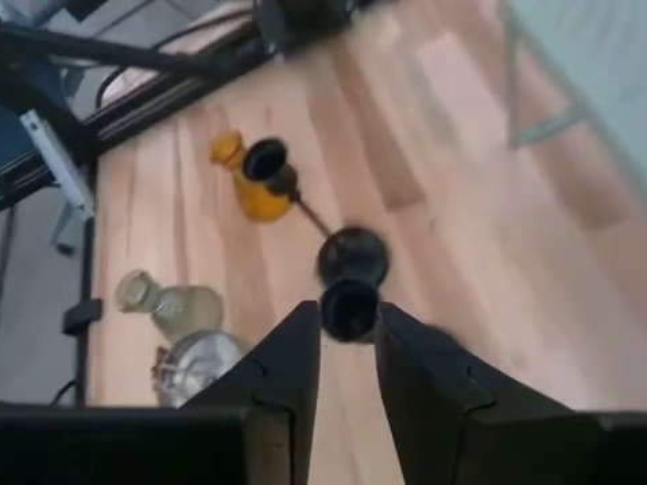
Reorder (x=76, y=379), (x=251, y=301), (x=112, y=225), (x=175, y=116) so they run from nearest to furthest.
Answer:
(x=251, y=301), (x=76, y=379), (x=112, y=225), (x=175, y=116)

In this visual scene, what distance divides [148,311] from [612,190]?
38.6 cm

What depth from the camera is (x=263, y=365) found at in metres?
0.07

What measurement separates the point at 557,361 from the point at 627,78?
0.608 ft

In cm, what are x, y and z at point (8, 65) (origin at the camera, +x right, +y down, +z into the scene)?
(-36.1, -20.3, 48.5)

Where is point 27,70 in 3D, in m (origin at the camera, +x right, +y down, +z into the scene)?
(-0.354, -0.206, 0.508)

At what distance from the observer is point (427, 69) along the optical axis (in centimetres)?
45.6

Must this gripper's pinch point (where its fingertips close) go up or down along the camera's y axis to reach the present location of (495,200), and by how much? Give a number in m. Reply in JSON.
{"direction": "up", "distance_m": 0.055}

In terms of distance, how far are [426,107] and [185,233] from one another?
11.49 inches

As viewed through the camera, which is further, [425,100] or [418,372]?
[425,100]

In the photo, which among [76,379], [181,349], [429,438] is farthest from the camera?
[76,379]

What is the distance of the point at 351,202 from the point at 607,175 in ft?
0.69

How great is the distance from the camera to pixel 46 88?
540 millimetres

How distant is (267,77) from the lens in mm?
551

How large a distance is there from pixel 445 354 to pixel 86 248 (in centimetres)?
57.0

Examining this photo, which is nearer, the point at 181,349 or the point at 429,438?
the point at 429,438

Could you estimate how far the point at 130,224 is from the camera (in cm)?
53.3

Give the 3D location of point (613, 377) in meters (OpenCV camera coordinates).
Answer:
(0.189, 0.088, 0.289)

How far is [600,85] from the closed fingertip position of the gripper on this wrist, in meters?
0.19

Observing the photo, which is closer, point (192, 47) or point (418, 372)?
point (418, 372)

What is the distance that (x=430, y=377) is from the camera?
6.8 cm

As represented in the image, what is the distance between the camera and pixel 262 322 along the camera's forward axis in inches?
15.94

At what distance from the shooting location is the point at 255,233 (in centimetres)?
45.3

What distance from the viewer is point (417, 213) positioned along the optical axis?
0.39 metres

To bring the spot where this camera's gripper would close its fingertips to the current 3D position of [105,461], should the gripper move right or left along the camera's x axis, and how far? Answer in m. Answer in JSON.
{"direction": "left", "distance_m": 0.024}

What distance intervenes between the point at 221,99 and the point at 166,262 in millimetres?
230

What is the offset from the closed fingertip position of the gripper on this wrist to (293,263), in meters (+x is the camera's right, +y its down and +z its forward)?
(-0.036, 0.001, 0.310)
